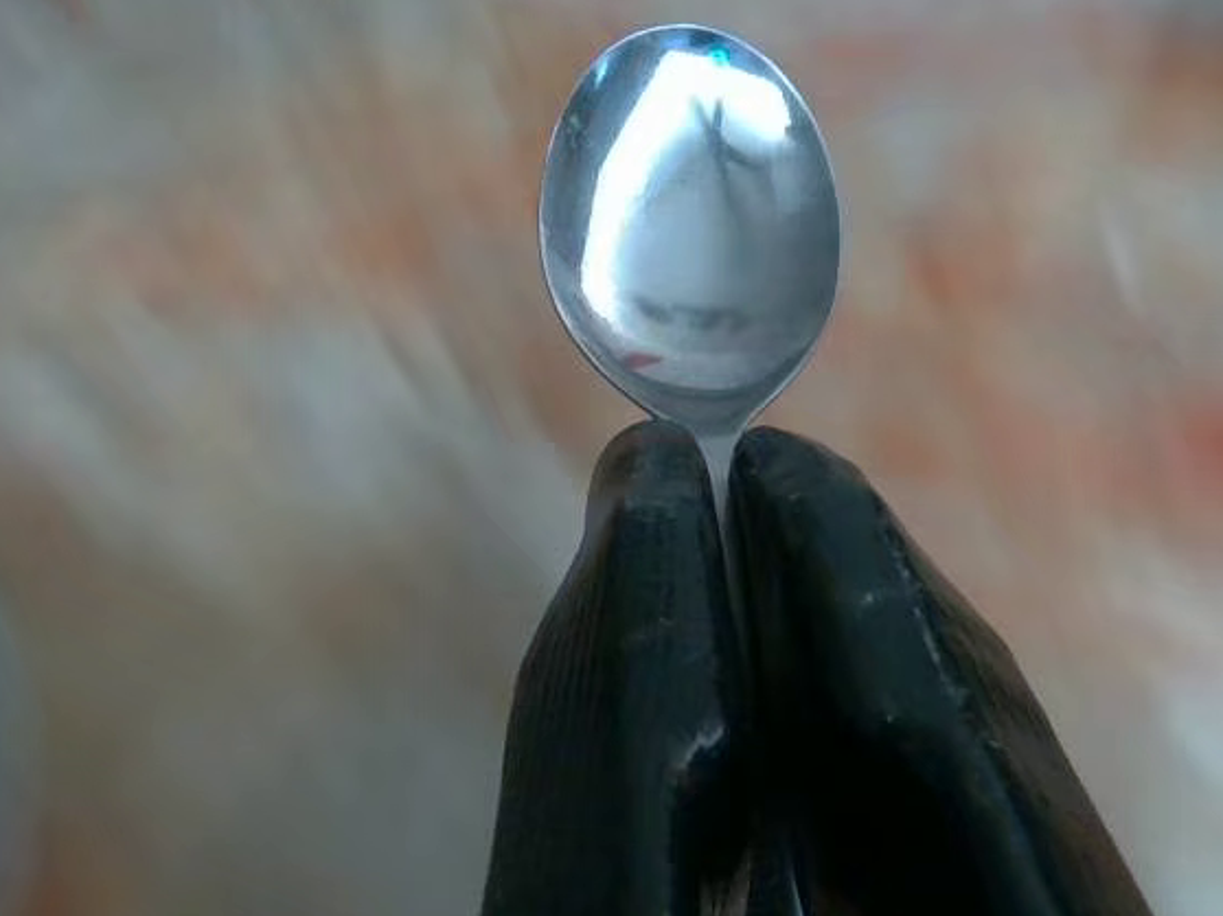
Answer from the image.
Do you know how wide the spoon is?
1.7 inches
